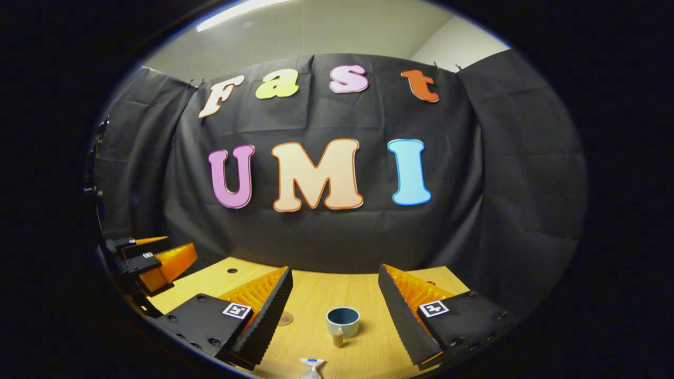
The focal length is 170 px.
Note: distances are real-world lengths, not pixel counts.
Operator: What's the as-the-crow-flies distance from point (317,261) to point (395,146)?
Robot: 64.3 cm
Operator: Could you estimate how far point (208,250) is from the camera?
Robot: 67.3 cm
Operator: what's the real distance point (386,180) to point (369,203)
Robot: 12.5 cm
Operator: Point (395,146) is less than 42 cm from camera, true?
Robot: No
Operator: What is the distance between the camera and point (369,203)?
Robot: 65.5 cm
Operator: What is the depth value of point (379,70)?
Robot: 63.5 cm
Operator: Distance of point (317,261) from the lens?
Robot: 68.0 cm
